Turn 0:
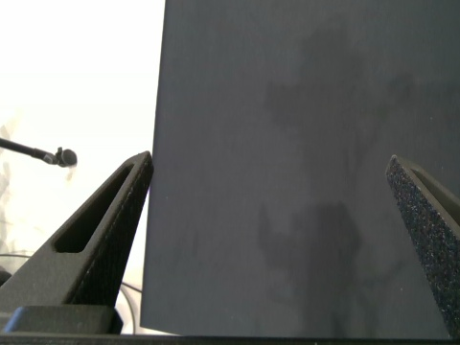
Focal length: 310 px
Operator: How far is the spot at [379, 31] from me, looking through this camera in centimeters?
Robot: 39.7
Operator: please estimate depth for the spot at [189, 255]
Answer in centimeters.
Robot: 45.3
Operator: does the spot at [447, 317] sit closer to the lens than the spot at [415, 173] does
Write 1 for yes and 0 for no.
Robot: 1
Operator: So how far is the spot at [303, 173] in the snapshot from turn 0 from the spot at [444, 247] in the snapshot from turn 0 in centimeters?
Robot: 33.2
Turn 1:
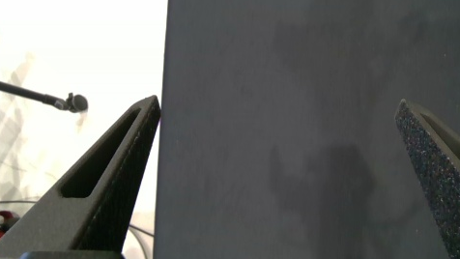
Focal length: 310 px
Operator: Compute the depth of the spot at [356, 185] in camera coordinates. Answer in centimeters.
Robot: 39.0
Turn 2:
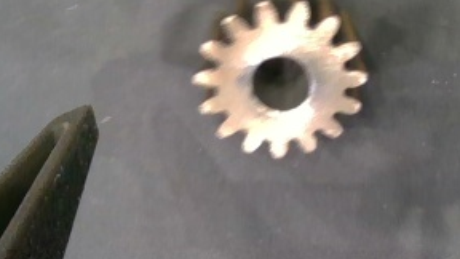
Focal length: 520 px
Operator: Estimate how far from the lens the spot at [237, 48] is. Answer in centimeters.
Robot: 12.5
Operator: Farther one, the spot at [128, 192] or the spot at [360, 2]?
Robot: spot at [128, 192]
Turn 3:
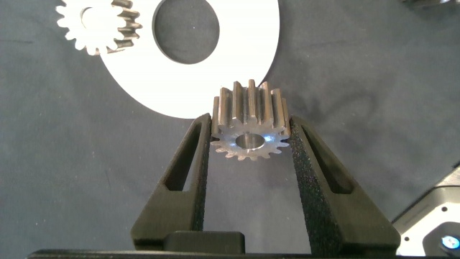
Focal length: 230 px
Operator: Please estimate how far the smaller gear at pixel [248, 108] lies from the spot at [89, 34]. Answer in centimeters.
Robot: 11.5
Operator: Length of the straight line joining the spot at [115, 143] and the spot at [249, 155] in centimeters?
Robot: 13.8
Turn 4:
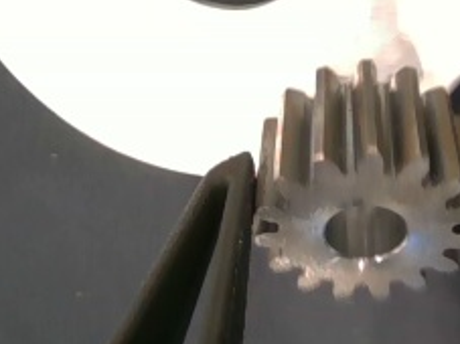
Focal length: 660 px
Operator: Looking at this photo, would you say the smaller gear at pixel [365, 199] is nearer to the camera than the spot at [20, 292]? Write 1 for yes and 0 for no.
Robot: 1
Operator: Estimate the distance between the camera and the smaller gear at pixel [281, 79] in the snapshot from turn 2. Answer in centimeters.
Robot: 13.4
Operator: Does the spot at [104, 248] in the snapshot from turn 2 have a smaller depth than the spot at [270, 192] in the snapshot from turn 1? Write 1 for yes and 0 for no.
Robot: 1
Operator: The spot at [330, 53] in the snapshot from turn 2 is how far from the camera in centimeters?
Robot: 12.4
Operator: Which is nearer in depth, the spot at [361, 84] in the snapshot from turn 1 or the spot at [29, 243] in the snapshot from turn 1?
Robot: spot at [29, 243] in the snapshot from turn 1
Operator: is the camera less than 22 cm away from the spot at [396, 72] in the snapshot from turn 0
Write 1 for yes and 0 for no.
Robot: 0
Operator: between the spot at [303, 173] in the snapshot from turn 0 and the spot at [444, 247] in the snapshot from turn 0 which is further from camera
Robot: spot at [303, 173] in the snapshot from turn 0
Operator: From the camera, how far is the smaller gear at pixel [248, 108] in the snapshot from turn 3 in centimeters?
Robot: 11.0
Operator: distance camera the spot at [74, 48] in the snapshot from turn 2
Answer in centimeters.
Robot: 15.4
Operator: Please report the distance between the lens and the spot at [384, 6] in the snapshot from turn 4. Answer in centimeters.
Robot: 15.6
